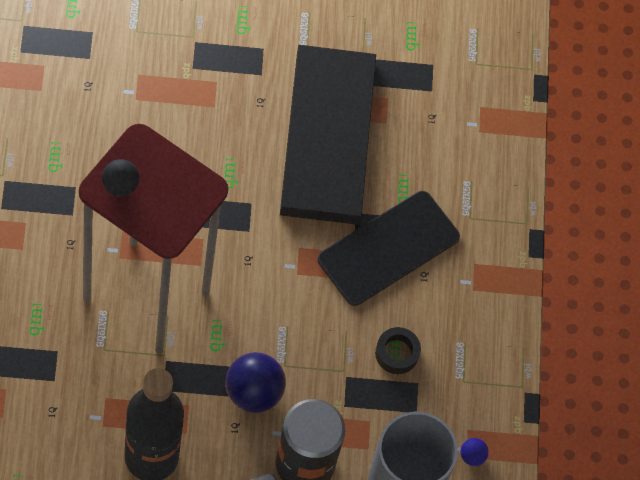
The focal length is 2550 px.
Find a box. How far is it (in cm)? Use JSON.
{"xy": [328, 135], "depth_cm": 294.4}
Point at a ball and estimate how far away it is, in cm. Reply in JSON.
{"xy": [474, 452], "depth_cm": 279.8}
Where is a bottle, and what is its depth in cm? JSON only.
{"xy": [154, 428], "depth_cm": 264.3}
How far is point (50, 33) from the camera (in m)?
2.993
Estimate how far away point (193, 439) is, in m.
2.807
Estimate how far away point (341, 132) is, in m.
2.947
